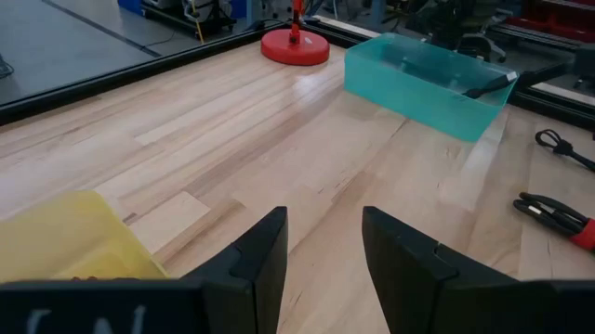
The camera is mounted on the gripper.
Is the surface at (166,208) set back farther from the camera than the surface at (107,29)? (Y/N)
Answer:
N
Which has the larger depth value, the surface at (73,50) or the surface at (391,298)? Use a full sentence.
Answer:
For the surface at (73,50) versus the surface at (391,298), the deeper object is the surface at (73,50).
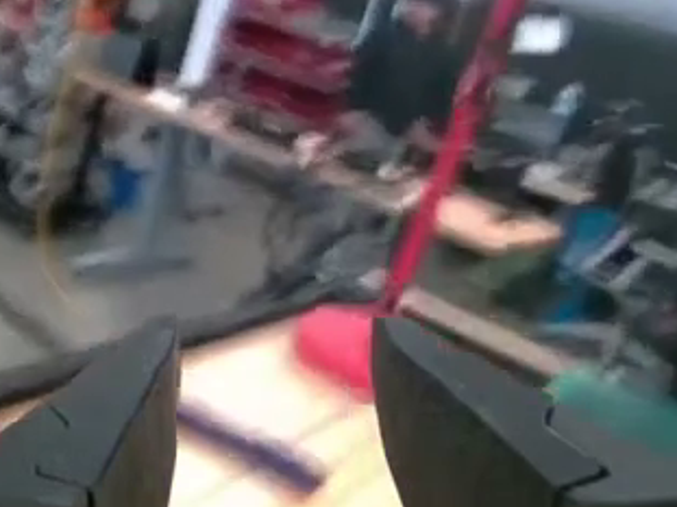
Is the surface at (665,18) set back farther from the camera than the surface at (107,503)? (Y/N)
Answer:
Y
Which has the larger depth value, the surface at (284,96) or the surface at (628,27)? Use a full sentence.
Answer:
For the surface at (284,96) versus the surface at (628,27), the deeper object is the surface at (284,96).
